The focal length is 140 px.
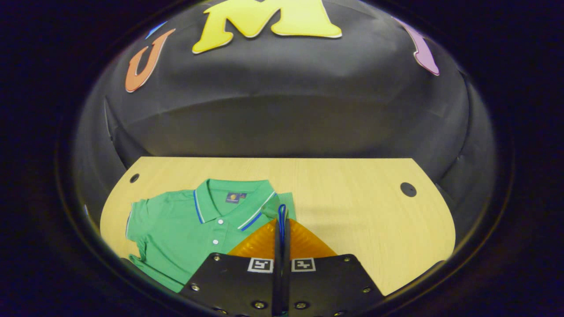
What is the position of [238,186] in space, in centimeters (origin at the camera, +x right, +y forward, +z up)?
(-9.3, 27.8, -5.7)

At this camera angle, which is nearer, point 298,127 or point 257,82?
point 257,82

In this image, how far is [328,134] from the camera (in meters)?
0.331

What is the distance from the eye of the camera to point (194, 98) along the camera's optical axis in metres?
0.268

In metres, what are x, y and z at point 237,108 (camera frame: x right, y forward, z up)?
(-0.105, 0.293, 0.139)

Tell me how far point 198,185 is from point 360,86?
0.451 m

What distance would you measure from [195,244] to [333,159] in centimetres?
37.5

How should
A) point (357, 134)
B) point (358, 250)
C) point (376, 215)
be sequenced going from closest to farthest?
point (358, 250) → point (376, 215) → point (357, 134)

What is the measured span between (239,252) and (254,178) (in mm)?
239

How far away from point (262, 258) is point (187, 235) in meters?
0.201

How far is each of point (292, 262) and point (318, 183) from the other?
0.786ft

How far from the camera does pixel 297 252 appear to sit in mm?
78

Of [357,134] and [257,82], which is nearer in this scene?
[257,82]

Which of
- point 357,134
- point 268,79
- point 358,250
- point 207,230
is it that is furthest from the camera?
point 357,134

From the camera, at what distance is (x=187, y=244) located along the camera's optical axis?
0.506 ft

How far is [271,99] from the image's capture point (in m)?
0.276

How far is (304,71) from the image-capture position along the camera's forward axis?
228 mm

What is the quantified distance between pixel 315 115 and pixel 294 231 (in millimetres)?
273

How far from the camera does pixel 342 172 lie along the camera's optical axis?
316 millimetres

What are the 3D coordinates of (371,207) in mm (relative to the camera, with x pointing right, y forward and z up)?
(175, 228, -101)

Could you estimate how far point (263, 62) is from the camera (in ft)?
0.716

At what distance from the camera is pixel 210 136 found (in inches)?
13.65

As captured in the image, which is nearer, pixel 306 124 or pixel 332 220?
pixel 332 220
